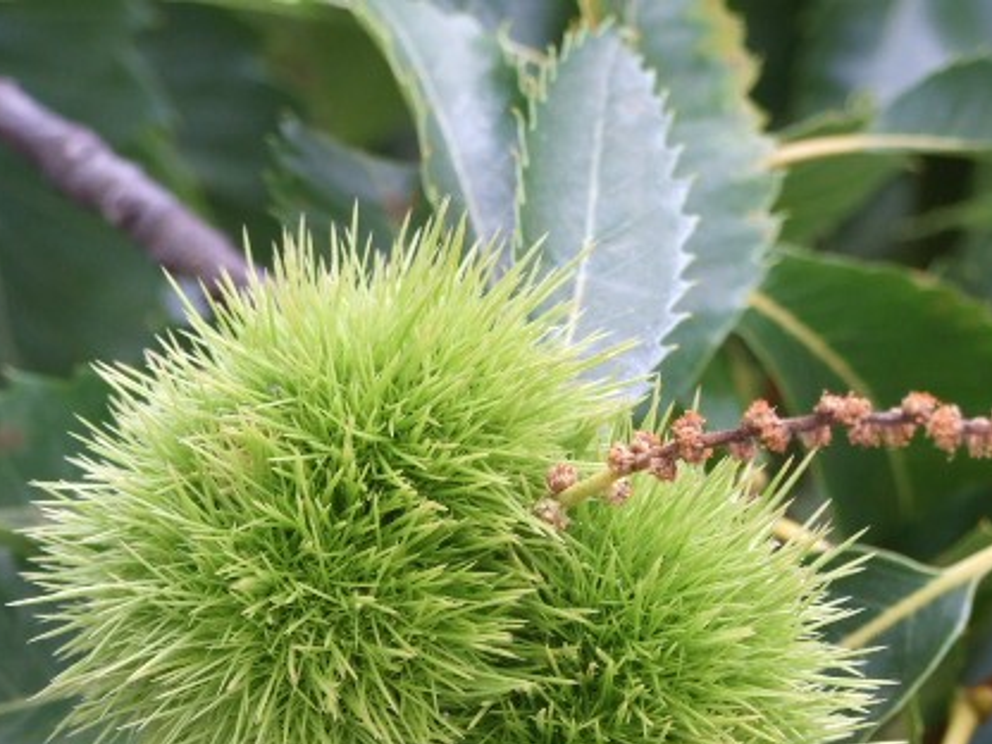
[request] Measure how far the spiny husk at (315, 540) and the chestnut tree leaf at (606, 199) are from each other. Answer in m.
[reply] 0.068
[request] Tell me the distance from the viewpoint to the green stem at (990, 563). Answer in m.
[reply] 0.280
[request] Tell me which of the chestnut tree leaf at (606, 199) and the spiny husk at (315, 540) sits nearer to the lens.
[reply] spiny husk
